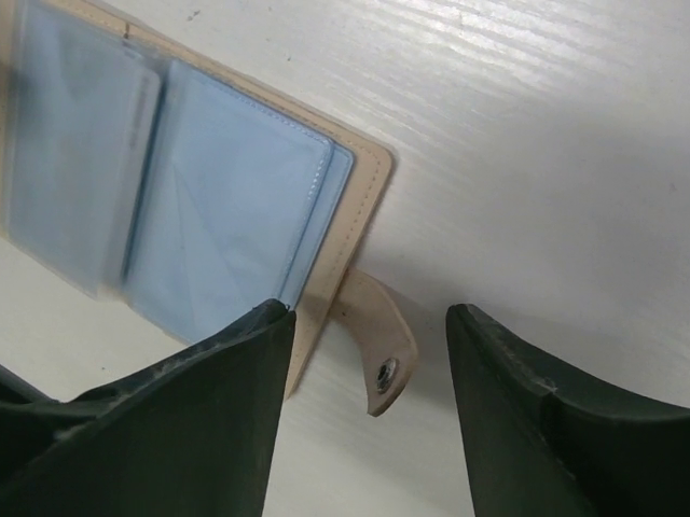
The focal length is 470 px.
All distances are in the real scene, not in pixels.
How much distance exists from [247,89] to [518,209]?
0.314ft

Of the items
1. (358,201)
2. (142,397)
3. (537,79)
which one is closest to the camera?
(142,397)

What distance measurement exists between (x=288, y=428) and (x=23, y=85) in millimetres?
169

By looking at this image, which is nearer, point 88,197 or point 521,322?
point 521,322

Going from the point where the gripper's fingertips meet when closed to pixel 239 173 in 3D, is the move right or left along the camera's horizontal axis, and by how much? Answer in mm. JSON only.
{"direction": "left", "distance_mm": 44}

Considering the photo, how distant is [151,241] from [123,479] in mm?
143

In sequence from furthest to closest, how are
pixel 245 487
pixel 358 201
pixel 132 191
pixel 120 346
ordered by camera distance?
pixel 120 346, pixel 132 191, pixel 358 201, pixel 245 487

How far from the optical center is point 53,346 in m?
0.227

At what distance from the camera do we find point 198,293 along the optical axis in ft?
0.614

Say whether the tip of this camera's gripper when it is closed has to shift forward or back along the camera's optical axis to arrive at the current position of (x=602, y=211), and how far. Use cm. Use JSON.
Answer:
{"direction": "back", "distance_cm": 2.3}

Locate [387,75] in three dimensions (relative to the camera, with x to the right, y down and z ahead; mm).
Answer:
(13, -55, 138)

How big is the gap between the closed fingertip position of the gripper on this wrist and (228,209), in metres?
0.065

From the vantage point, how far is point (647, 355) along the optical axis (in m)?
0.132

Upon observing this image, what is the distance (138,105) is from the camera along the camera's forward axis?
0.554ft

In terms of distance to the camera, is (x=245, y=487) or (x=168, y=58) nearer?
(x=245, y=487)

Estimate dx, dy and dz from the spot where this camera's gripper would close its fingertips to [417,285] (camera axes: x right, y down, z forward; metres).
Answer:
(0.016, -0.009, 0.003)

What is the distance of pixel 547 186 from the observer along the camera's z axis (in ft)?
0.427

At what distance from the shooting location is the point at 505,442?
0.088 meters

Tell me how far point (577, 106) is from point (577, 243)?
0.127 feet

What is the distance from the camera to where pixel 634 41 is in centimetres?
11.3

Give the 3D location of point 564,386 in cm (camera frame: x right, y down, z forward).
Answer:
(3.8, 2.2, 7.9)

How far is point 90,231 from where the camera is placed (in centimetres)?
19.8

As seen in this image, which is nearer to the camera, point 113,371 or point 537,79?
point 537,79

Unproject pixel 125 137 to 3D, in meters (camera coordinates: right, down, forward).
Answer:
(-0.080, -0.044, 0.175)

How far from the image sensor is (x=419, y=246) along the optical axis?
0.149 m

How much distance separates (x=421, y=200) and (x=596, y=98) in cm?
5.6

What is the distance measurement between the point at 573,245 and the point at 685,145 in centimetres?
3.8
